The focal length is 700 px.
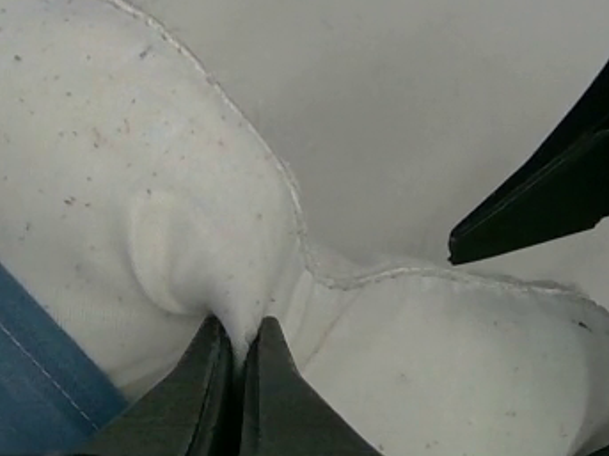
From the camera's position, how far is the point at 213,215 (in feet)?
0.504

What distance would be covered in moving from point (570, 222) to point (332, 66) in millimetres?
375

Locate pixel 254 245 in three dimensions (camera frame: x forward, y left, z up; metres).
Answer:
(0.151, 0.011, -0.004)

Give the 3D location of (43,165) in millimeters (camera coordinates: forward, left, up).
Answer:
(166, 63, 15)

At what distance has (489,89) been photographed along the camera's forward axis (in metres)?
0.650

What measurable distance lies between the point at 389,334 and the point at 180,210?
0.201 feet

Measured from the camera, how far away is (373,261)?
570 mm

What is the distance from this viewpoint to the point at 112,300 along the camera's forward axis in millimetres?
170

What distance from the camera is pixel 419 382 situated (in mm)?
176

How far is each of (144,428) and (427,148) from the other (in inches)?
21.73

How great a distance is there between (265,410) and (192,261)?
6.8cm

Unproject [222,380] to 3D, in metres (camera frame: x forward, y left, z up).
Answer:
(0.104, 0.012, -0.023)

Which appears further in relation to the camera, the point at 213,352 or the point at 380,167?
the point at 380,167

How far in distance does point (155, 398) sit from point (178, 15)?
20.89 inches

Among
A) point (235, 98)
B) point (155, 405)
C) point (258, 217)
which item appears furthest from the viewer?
point (235, 98)

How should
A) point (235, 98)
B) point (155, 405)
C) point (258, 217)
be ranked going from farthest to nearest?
point (235, 98), point (258, 217), point (155, 405)

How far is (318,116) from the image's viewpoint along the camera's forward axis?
59.1 cm

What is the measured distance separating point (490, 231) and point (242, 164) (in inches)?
5.09

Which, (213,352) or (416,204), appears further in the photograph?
(416,204)

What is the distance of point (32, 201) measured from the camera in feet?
0.554

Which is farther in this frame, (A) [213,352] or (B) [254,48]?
(B) [254,48]

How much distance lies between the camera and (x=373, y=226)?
0.579 metres

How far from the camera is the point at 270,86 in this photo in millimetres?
586
